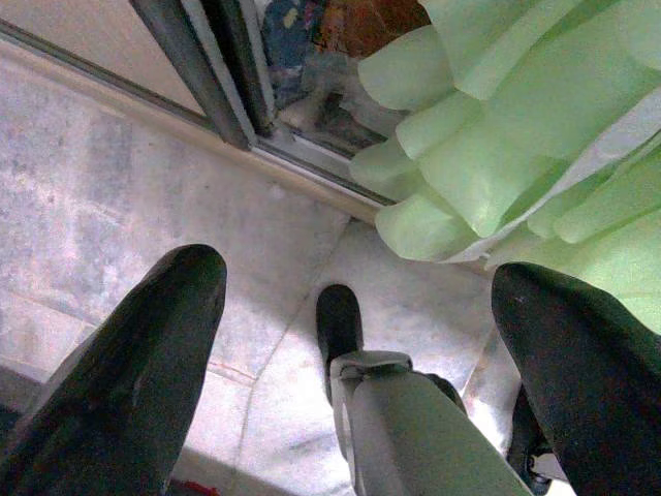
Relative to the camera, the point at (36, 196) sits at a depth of 24.7 inches.
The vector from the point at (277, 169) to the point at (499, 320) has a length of 21.2 inches.
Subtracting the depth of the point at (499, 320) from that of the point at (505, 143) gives 5.2 inches.
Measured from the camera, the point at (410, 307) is 25.0 inches away.
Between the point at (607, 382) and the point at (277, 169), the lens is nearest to the point at (607, 382).
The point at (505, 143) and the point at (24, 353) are 29.6 inches apart.
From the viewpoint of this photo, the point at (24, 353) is 25.8 inches away.
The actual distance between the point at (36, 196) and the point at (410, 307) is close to 23.1 inches.
